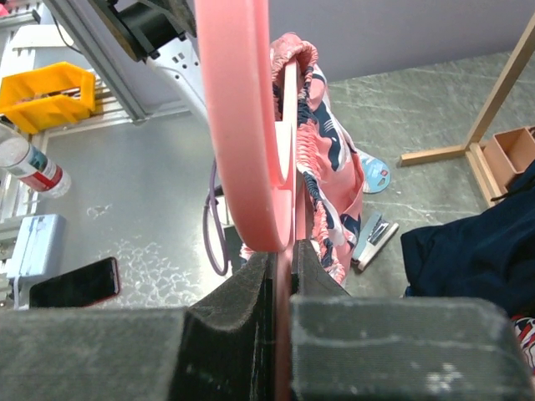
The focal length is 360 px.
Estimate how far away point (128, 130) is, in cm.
80.3
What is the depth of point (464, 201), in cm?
67.6
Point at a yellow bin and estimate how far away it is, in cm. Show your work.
Location: (36, 113)
Edge pixels: (38, 69), (53, 126)
Size in the image = sqrt((53 - 38)**2 + (126 - 69)**2) = 59 px
Actual size ~ 13.8 cm
Depth = focal length * actual size / size in the image = 360 * 13.8 / 59 = 84.2 cm
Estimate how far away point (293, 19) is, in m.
0.703
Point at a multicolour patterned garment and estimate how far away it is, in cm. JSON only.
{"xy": [328, 166], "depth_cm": 22.3}
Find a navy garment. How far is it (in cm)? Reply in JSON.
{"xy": [494, 256], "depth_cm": 36.3}
